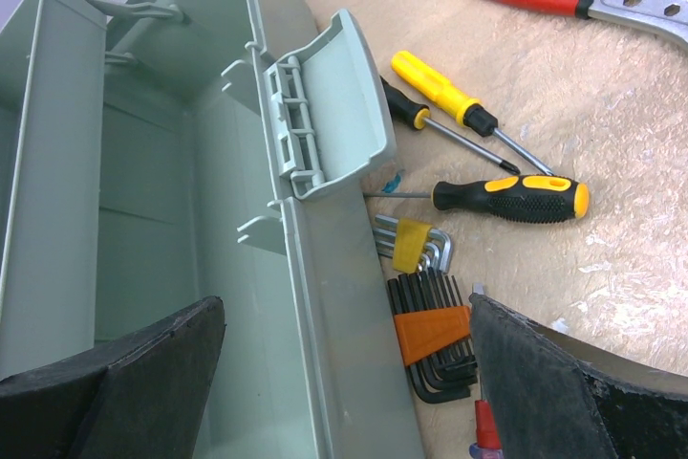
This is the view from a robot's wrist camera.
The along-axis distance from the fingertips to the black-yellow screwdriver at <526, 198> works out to 7.7 centimetres.
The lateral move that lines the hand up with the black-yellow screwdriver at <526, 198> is 9.3 centimetres right.
